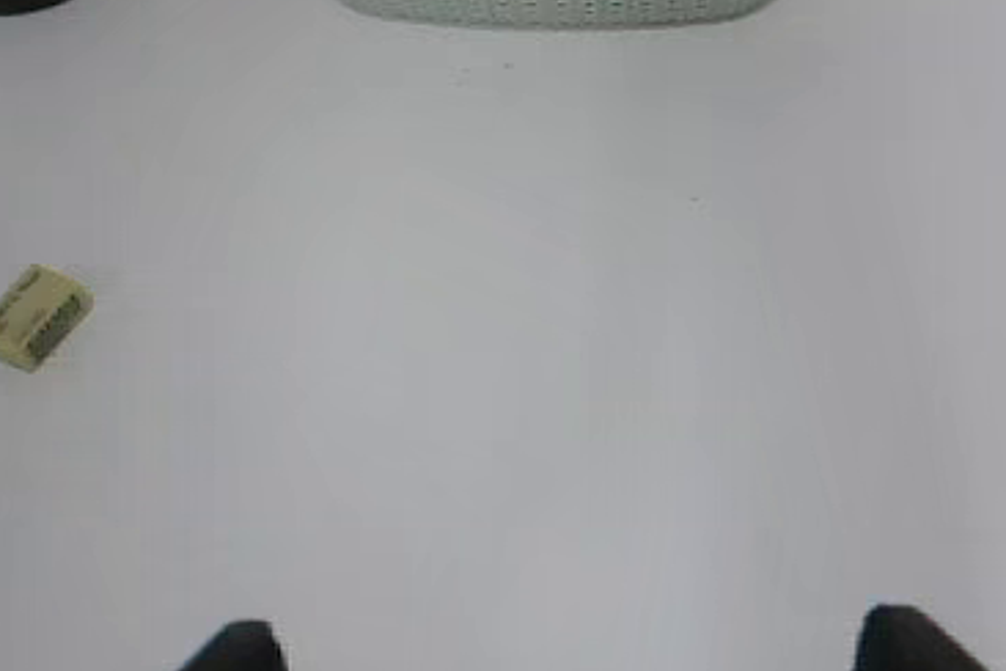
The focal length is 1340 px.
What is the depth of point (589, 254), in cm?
43.3
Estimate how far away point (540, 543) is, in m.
0.37
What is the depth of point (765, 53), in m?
0.48
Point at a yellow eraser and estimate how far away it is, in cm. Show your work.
Position in the image: (45, 303)
Endpoints: (5, 293), (59, 341)
Size in the image = sqrt((59 - 5)^2 + (341 - 293)^2) = 72 px
True size: about 2.2 cm
Depth = focal length * true size / size in the image = 1340 * 2.2 / 72 = 40.9 cm
